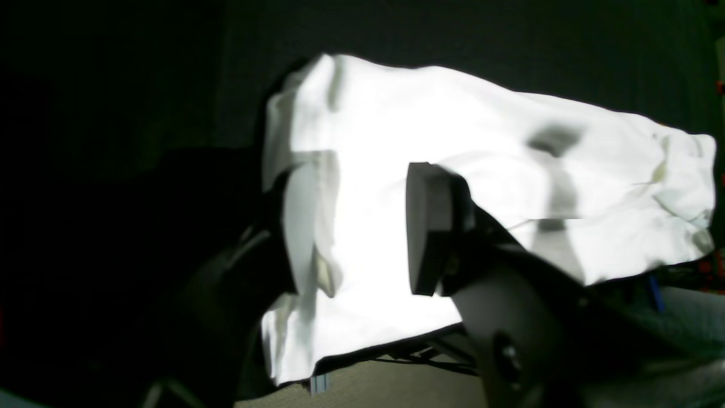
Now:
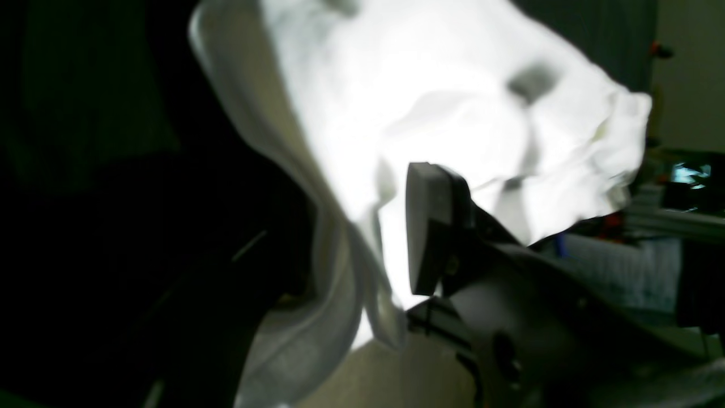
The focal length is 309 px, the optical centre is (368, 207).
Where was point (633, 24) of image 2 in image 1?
[690, 78]
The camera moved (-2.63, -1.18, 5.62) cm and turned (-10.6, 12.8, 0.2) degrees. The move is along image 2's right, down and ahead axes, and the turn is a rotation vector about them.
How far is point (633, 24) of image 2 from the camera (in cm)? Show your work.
Same point in image 1: (690, 78)
Lens distortion: too large to triangulate
Depth by eye ~ 51.3 cm
